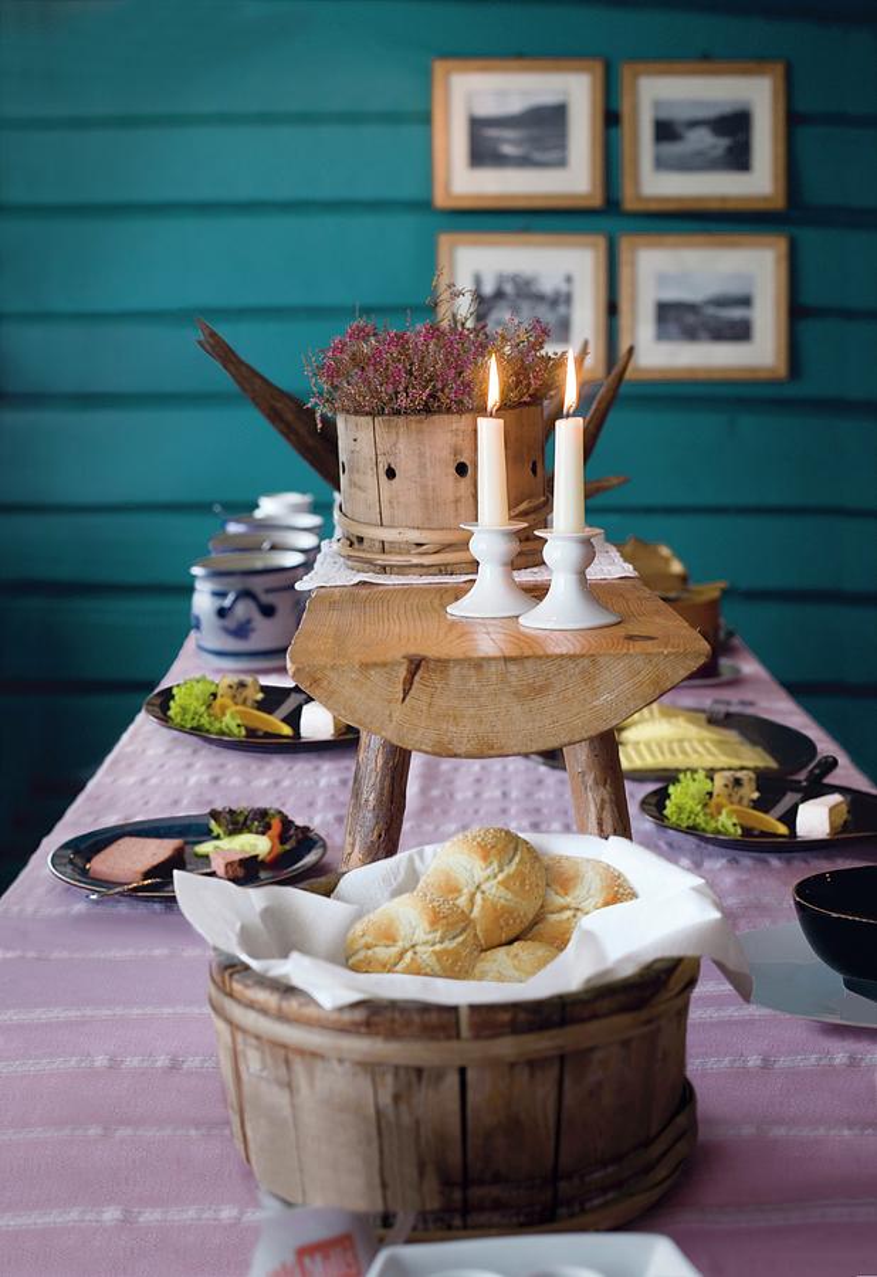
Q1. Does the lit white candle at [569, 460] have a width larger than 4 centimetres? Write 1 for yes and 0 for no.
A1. 0

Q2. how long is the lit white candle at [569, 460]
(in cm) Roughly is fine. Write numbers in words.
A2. fourteen centimetres

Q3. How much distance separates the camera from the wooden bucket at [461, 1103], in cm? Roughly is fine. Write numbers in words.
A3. one hundred thirty-six centimetres

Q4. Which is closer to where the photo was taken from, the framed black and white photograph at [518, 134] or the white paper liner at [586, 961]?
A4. the white paper liner

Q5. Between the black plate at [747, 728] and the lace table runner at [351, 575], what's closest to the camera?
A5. the lace table runner

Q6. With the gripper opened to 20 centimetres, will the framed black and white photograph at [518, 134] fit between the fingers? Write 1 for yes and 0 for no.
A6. 0

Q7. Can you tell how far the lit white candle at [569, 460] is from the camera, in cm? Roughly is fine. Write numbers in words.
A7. one hundred seventy-two centimetres

